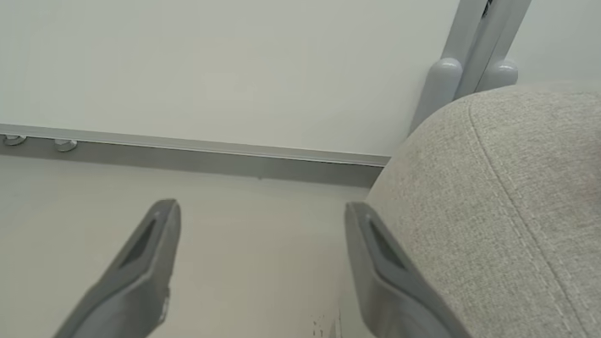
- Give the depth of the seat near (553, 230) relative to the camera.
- About 19 centimeters.
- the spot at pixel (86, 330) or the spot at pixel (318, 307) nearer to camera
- The spot at pixel (86, 330).
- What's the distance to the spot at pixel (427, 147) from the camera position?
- About 28 centimeters.
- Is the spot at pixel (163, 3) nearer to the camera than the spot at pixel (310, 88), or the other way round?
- The spot at pixel (163, 3).
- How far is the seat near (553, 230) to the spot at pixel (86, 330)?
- About 19 centimeters.
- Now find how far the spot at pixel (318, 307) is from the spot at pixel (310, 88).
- About 28 centimeters.
